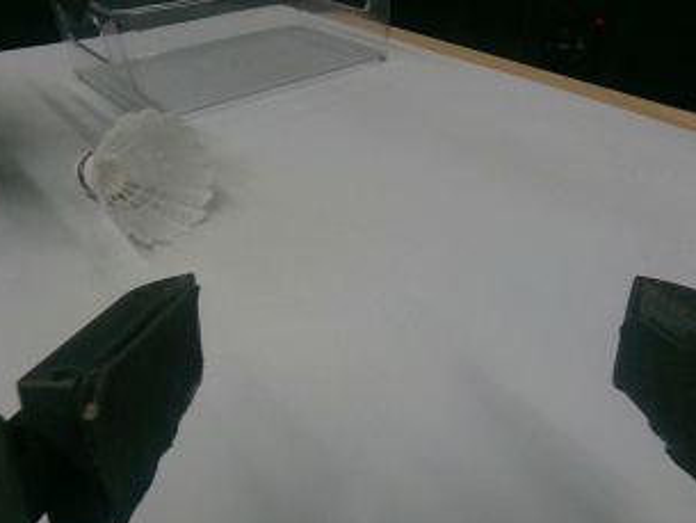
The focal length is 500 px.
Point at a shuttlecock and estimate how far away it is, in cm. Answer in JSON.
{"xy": [149, 172], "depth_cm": 25.7}
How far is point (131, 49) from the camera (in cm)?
32.6
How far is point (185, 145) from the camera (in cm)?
26.0
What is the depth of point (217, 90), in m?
0.405
